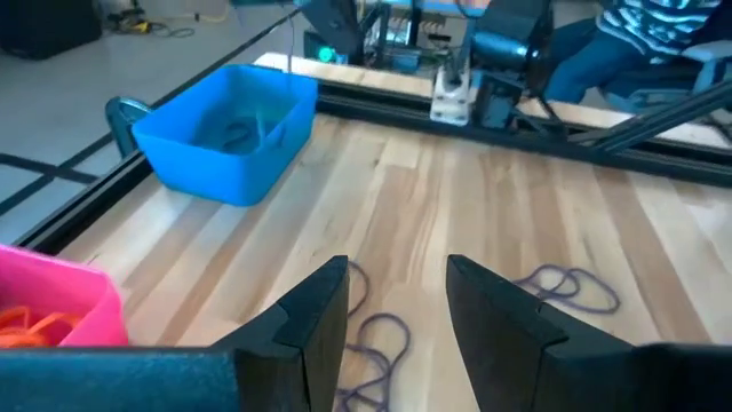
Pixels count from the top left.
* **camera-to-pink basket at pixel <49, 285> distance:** 23.9 centimeters
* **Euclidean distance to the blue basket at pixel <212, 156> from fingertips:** 27.0 centimeters
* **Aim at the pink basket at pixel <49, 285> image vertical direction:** Down
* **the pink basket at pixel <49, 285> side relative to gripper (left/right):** Left
